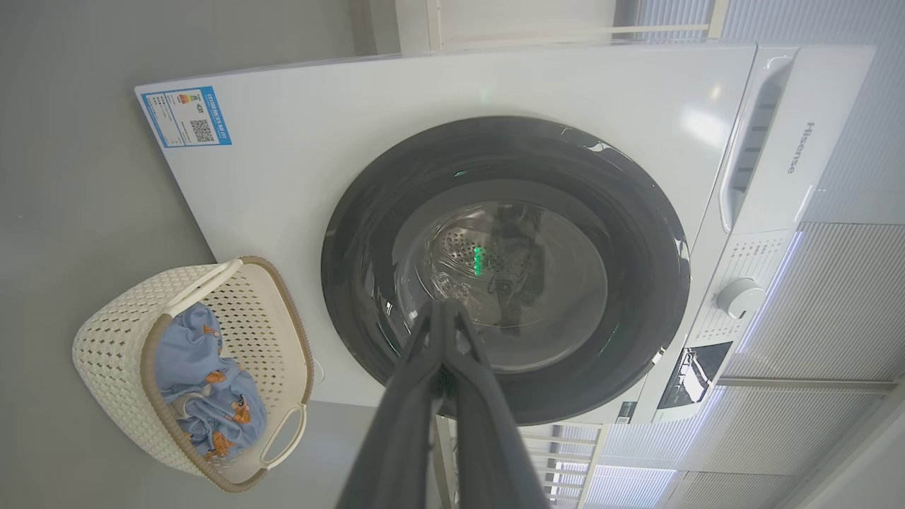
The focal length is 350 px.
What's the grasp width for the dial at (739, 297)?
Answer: 0.051 m
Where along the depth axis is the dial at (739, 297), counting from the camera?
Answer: 0.435 m
